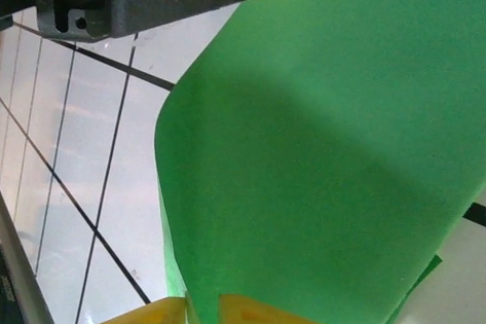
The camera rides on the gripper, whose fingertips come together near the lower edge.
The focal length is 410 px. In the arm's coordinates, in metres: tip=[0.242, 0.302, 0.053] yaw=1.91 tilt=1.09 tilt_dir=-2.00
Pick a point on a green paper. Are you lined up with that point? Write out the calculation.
Green paper: pixel (332, 134)
Going straight down, the gripper lands at: (325, 299)
Error right in the picture: about 0.008 m
Error up in the picture: about 0.048 m
Picture right, in the arm's axes = (cos(yaw), sin(yaw)) = (cos(1.91), sin(1.91)) = (-0.333, 0.943)
Picture up, in the arm's axes = (-sin(yaw), cos(yaw)) = (-0.943, -0.333)
Move = error right * picture right + error up * picture up = 0.008 * (-0.333, 0.943) + 0.048 * (-0.943, -0.333) = (-0.048, -0.008) m
Goal = tip + move = (0.242, 0.302) + (-0.048, -0.008) = (0.194, 0.294) m
Length of the move = sqrt((-0.048)^2 + (-0.008)^2) = 0.049 m
Lined up (within 0.02 m)? 0.049 >= 0.02, so no
